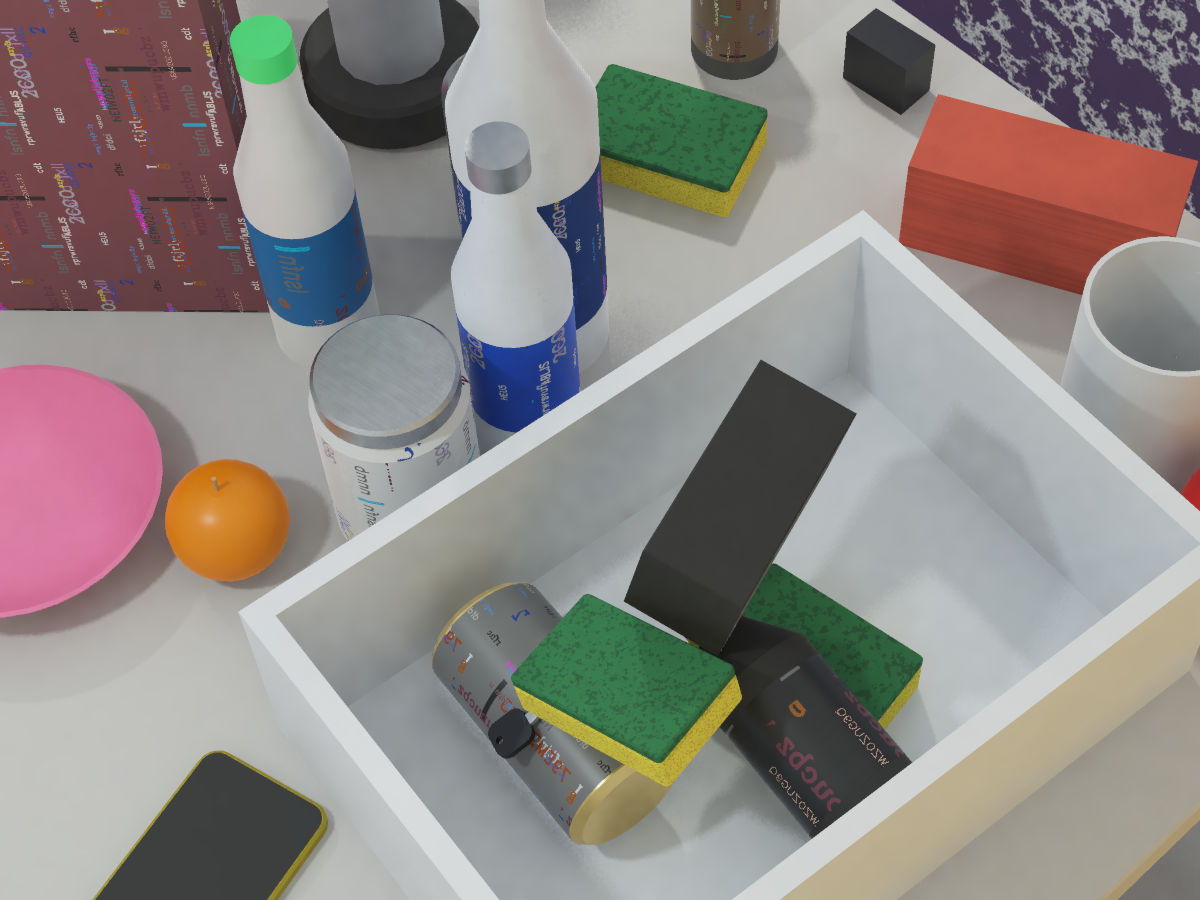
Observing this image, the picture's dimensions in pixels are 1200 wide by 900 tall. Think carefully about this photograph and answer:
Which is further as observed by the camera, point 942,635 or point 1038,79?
point 1038,79

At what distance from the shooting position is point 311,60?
1288 mm

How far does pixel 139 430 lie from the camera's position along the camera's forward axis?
114.8cm

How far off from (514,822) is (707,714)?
14.5 centimetres

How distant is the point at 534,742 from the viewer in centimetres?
100.2

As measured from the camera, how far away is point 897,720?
1064 millimetres

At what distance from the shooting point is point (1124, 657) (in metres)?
0.980

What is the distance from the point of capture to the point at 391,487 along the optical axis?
3.471 ft

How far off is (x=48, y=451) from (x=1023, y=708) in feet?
1.821

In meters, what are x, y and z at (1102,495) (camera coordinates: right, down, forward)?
(0.243, 0.022, 1.029)

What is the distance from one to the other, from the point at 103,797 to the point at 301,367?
0.274 m

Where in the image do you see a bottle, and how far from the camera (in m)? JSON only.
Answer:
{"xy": [511, 293], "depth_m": 1.034}

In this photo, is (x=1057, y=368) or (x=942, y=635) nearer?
(x=942, y=635)

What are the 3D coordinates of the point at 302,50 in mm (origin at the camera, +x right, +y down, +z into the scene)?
(-181, -243, 1296)

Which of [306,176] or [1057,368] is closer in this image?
[306,176]

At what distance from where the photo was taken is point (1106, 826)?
1.032 meters

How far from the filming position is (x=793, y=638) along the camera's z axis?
999 millimetres

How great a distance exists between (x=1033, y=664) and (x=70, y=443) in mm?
531
